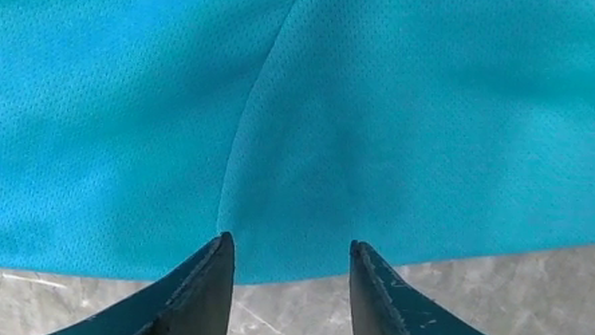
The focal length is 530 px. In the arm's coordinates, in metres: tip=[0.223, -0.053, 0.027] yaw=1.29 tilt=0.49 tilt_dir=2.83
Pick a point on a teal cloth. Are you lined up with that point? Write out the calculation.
Teal cloth: at (418, 59)
Going straight down, the gripper lands at: (292, 222)
Offset right in the picture ≈ 0.035 m
Offset up in the picture ≈ 0.052 m
Picture right, in the arm's axes = (cos(yaw), sin(yaw)) = (cos(1.29), sin(1.29)) = (0.277, 0.961)
Picture up, in the arm's axes = (-sin(yaw), cos(yaw)) = (-0.961, 0.277)
Move = offset right * picture right + offset up * picture up = 0.035 * (0.277, 0.961) + 0.052 * (-0.961, 0.277) = (-0.040, 0.048) m
New position = tip + move = (0.223, -0.053) + (-0.040, 0.048) = (0.183, -0.005) m
Length of the move = sqrt((-0.040)^2 + 0.048^2) = 0.062 m
Lined up (within 0.02 m)? 0.062 >= 0.02, so no
